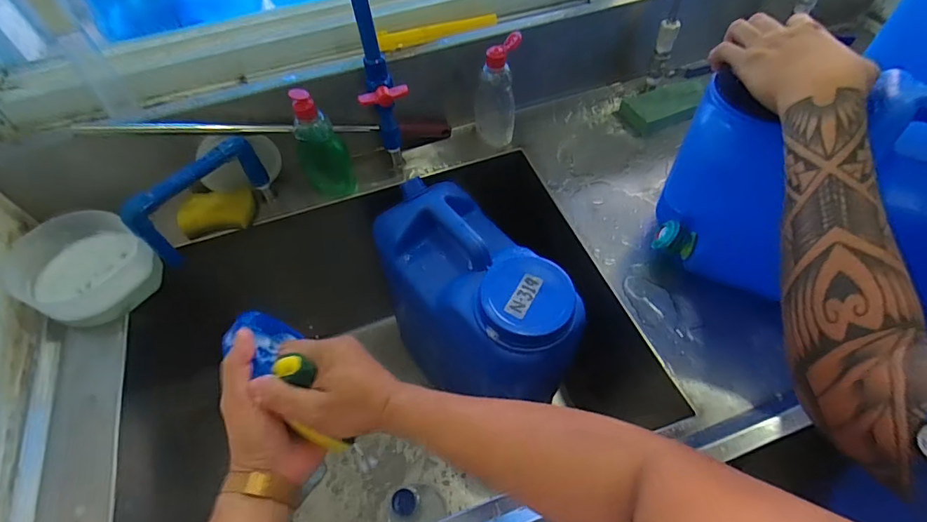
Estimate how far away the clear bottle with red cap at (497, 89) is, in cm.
70.1
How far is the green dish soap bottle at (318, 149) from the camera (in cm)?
66.5
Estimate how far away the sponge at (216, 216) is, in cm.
67.9
